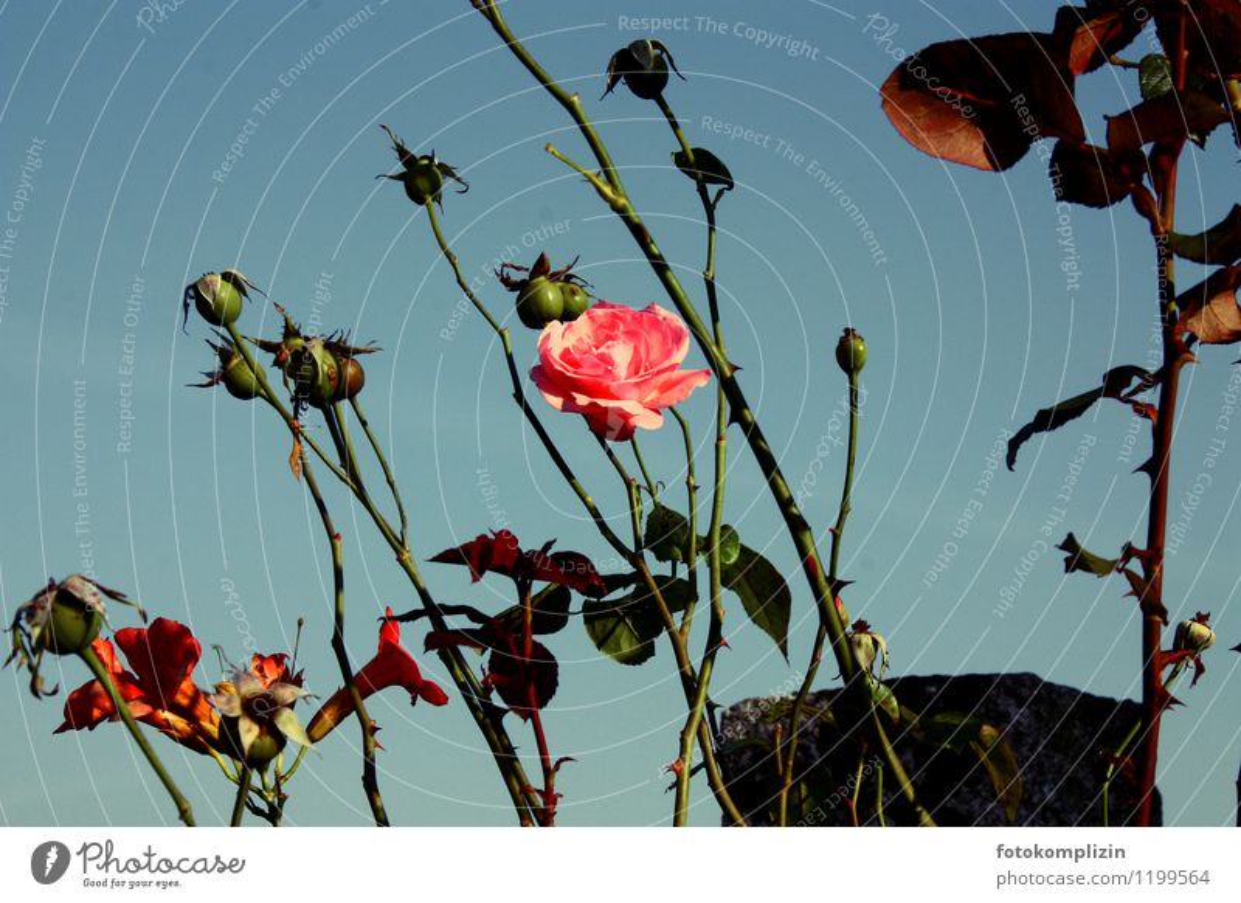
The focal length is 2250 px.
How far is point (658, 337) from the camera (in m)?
0.906
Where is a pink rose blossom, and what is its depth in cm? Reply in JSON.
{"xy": [616, 368], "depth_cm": 88.9}
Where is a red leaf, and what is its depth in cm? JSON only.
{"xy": [984, 98], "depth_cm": 92.7}
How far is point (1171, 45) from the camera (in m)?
0.944
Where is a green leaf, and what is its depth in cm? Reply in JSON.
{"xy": [762, 595], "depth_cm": 95.1}
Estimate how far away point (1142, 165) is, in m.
0.923
